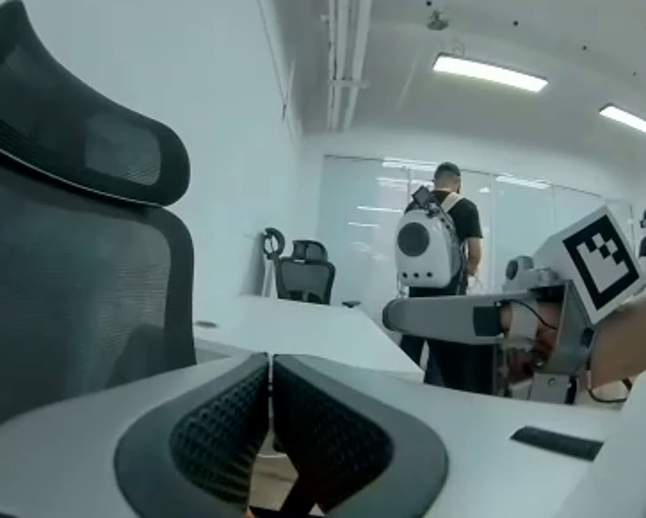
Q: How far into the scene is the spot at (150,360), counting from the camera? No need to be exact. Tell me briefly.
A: I'd say 13 inches.
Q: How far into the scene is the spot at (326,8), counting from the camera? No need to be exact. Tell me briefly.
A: I'd say 84 inches.
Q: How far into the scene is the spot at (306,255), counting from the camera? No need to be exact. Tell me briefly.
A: I'd say 85 inches.
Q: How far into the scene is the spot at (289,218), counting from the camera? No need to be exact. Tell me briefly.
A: I'd say 105 inches.
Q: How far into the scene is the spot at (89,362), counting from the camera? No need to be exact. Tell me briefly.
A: I'd say 9 inches.
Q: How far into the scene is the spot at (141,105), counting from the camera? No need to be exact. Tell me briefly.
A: I'd say 16 inches.
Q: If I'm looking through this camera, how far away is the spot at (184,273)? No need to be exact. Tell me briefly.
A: I'd say 18 inches.
